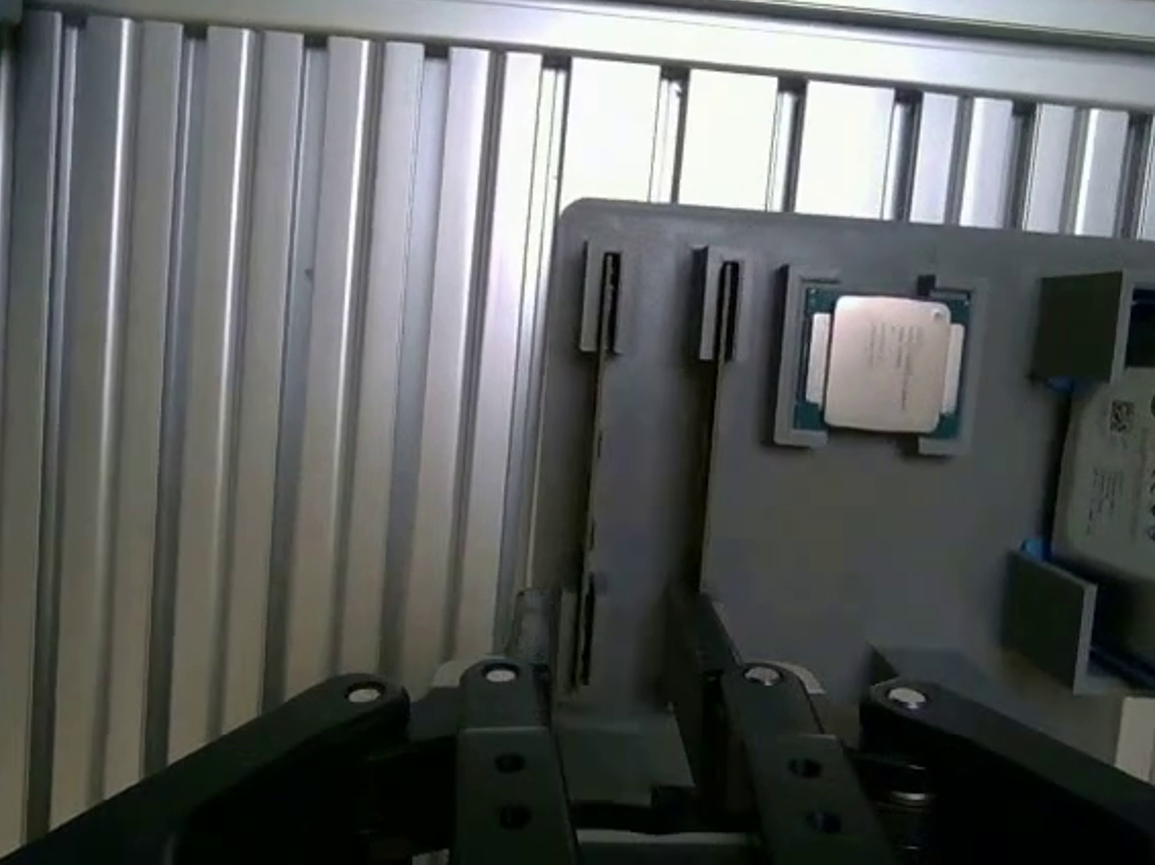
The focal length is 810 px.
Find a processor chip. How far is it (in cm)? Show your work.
Location: (886, 355)
Edge pixels: (882, 431), (888, 299)
Apparent span = sqrt((888 - 882)^2 + (431 - 299)^2) = 132 px
Physical span: about 4.2 cm
Distance from the camera = focal length * physical span / apparent span = 810 * 4.2 / 132 = 25.8 cm
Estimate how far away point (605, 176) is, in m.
0.27
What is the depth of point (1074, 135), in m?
0.27
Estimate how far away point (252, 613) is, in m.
0.28
